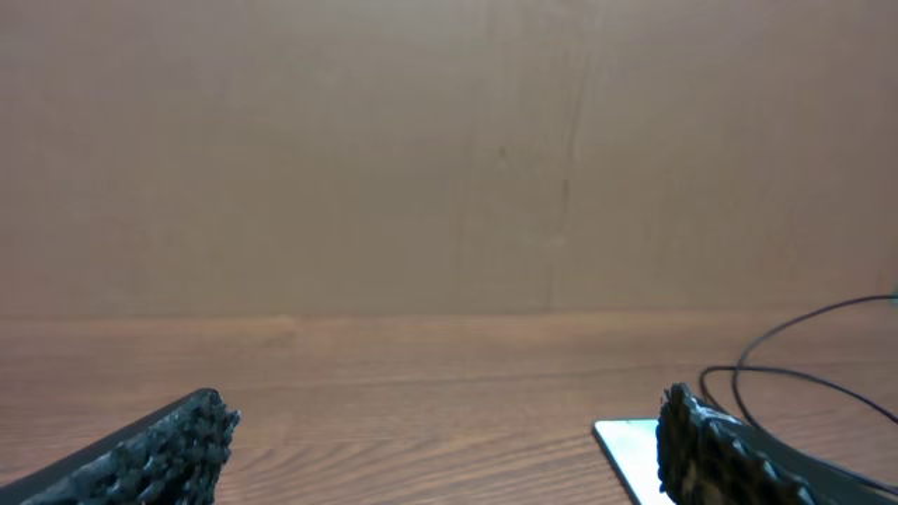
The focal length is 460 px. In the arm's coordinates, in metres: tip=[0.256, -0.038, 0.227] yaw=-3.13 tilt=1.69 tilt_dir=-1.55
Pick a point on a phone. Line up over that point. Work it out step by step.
Phone: at (625, 435)
Where the gripper would land: below the picture
Gap right in the picture ≈ 0.187 m
Gap up in the picture ≈ 0.274 m
Picture right, in the arm's axes = (cos(yaw), sin(yaw)) = (cos(-3.13), sin(-3.13)) = (-1.000, -0.012)
Picture up, in the arm's axes = (-sin(yaw), cos(yaw)) = (0.012, -1.000)
Move = gap right * picture right + gap up * picture up = 0.187 * (-1.000, -0.012) + 0.274 * (0.012, -1.000) = (-0.184, -0.276) m
Goal = tip + move = (0.256, -0.038) + (-0.184, -0.276) = (0.072, -0.314) m
Length of the move = sqrt((-0.184)^2 + (-0.276)^2) = 0.332 m
Lined up to begin with (within 0.02 m)? 0.332 >= 0.02, so no
